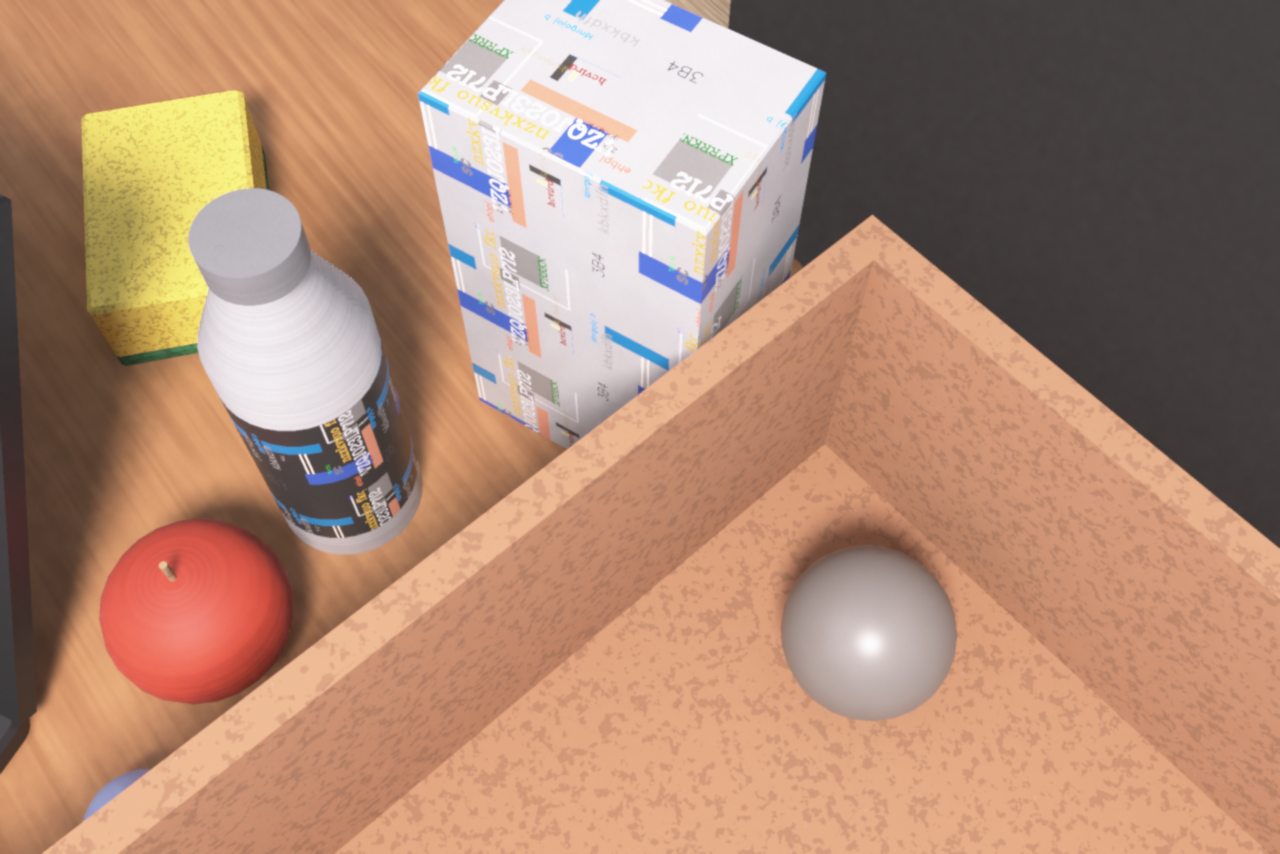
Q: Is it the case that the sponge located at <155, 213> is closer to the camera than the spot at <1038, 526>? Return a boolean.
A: False
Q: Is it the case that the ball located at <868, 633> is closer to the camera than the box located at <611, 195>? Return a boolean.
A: False
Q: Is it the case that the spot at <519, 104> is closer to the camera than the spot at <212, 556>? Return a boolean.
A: True
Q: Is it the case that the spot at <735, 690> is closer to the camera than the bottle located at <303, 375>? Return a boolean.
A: False
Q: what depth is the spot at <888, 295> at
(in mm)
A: 404 mm.
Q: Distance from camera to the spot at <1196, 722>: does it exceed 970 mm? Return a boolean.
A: False
